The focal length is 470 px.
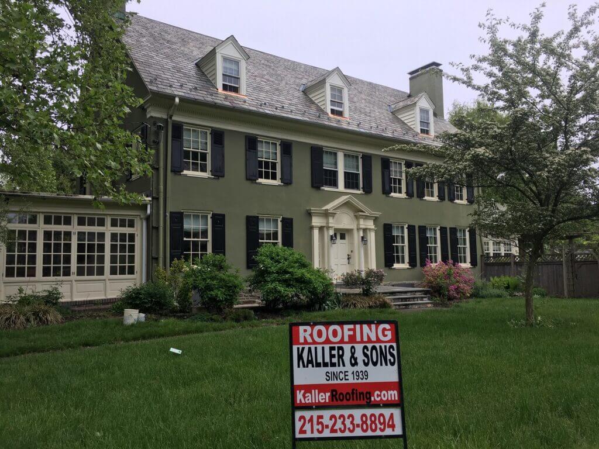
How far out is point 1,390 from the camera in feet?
17.4

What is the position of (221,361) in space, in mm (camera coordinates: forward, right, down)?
(6453, -1065, 1863)

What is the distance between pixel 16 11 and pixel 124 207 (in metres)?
7.22

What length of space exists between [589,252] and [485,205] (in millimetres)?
8719

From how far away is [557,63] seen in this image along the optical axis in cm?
922

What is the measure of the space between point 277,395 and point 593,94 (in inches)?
320

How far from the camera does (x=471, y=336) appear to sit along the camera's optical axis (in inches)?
321

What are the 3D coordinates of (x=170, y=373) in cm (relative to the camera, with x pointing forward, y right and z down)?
(588, -160, 185)

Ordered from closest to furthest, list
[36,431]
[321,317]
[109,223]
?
[36,431] → [321,317] → [109,223]

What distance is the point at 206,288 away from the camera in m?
11.1

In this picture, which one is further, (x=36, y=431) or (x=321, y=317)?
(x=321, y=317)

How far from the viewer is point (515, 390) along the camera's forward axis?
4922 mm

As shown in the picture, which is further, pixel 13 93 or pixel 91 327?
pixel 91 327

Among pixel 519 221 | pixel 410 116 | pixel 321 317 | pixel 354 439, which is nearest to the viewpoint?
pixel 354 439

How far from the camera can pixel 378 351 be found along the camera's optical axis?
10.6 ft

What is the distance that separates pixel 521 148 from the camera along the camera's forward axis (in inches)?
349

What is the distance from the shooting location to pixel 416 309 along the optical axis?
1347 cm

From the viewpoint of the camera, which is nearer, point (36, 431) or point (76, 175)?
point (36, 431)

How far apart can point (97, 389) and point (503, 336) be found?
20.9ft

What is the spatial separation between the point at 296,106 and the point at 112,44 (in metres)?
7.40

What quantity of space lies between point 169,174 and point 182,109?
1.99 m

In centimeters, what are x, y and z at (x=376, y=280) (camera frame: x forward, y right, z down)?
(1447, 235, 173)

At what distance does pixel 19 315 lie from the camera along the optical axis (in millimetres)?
9766
